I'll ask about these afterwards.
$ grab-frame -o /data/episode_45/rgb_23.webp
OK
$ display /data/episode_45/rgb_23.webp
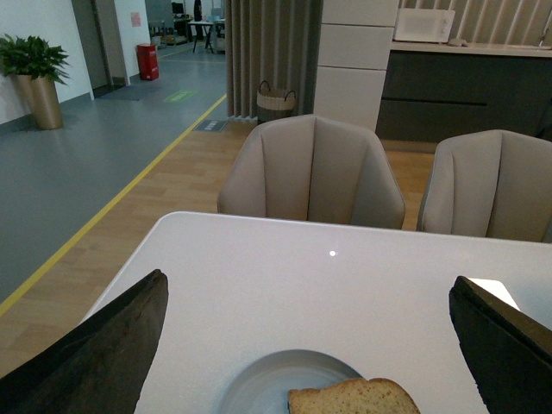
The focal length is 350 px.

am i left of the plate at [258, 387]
no

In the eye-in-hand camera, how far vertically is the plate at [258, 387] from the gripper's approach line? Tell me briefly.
348 millimeters down in the tool frame.

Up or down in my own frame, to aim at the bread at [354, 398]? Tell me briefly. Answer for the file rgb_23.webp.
The gripper should go down.

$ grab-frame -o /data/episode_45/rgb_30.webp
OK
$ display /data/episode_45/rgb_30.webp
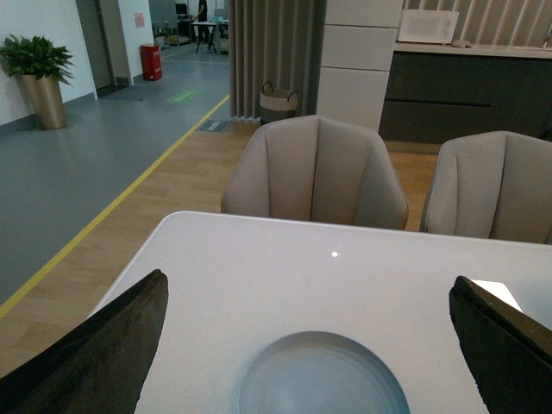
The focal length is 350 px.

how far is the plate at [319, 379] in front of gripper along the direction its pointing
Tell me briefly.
Looks like 204 millimeters.

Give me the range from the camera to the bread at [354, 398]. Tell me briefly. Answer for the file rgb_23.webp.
About 397 millimeters.

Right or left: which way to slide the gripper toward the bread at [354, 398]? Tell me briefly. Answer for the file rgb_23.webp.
Right, as far as I can tell.

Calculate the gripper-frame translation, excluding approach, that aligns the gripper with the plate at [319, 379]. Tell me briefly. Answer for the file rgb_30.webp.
I'd say 50 millimeters to the right and 351 millimeters down.

